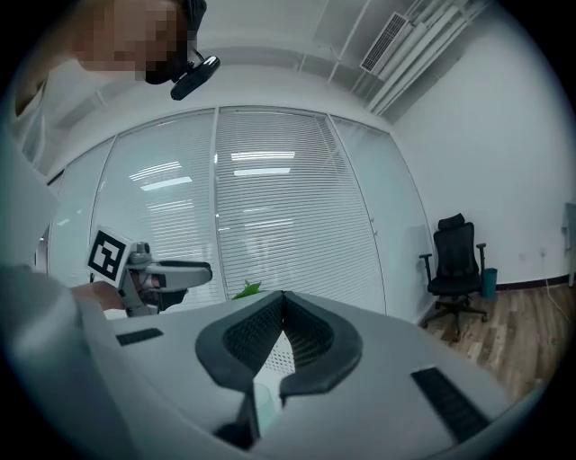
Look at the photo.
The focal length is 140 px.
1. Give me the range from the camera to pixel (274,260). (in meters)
about 0.742 m
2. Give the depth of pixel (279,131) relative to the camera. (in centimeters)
about 96.5 cm
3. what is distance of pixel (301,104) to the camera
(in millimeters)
about 1101 mm
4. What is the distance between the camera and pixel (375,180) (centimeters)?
about 108.9 cm
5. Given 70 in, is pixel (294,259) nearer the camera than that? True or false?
true
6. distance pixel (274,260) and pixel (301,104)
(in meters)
about 1.495 m
